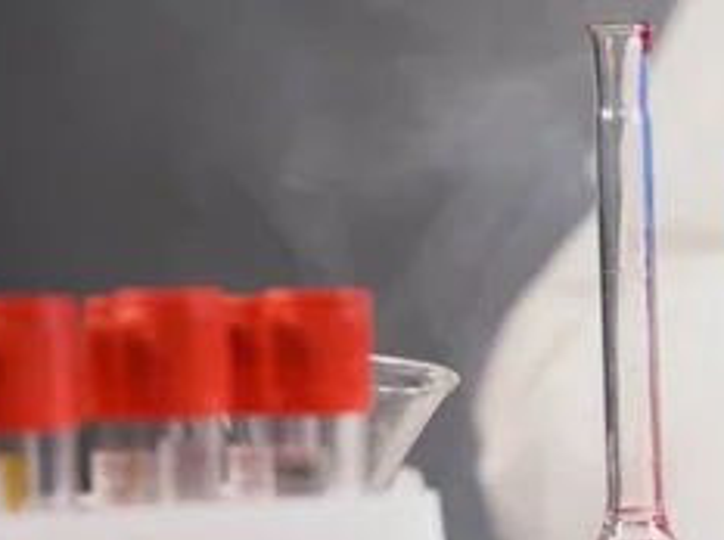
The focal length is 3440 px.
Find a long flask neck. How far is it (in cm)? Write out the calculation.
Pixel: (629, 271)
Opposite edges: (623, 23), (635, 519)
Span in the image = √((635 − 623)² + (519 − 23)²) = 496 px
Actual span ≈ 9.2 cm
Depth = focal length × actual span / span in the image = 3440 × 9.2 / 496 = 63.8 cm
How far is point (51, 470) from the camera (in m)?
0.506
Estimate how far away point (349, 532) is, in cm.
51.8
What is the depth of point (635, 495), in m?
0.640
